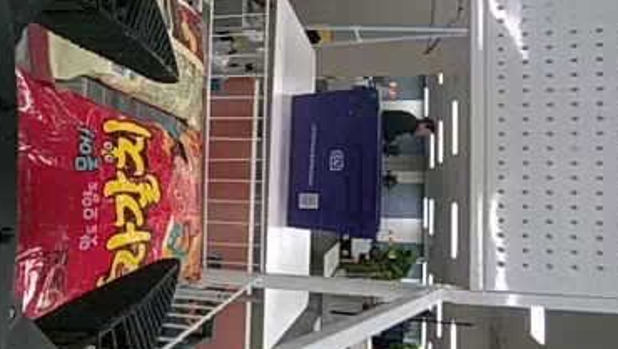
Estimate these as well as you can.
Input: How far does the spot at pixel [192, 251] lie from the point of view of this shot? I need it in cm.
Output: roughly 36.2 centimetres
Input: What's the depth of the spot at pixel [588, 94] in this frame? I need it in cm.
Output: roughly 37.7 centimetres
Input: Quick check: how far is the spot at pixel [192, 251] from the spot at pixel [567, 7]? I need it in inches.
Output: roughly 18.8 inches
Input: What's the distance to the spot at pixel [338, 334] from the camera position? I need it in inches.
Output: roughly 10.9 inches
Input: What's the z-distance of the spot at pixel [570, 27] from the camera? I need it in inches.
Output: roughly 15.1 inches
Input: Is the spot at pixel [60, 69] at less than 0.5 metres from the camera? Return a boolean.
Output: true
